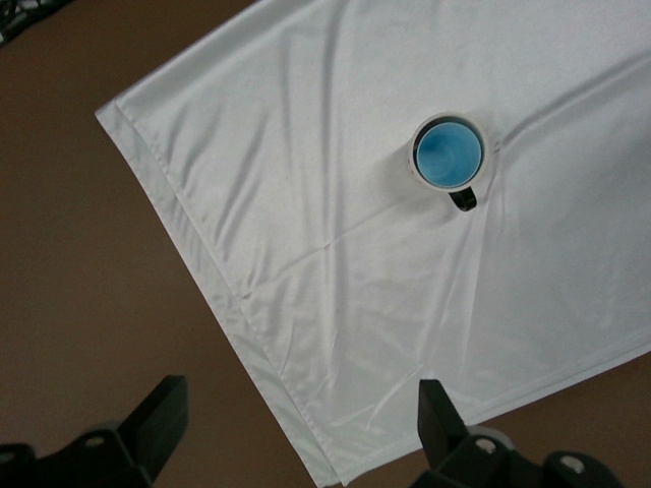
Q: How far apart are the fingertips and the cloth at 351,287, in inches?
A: approximately 16.8 in
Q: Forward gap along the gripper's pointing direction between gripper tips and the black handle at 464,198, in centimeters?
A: approximately 35.7 cm
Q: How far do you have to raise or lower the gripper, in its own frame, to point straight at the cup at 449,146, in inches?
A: 6.5 in up
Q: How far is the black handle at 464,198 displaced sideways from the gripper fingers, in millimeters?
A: 186 mm to the right
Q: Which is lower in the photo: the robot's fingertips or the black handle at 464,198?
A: the robot's fingertips
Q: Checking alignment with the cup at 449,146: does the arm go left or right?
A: right
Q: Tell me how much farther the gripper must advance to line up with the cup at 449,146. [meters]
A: approximately 0.376 m
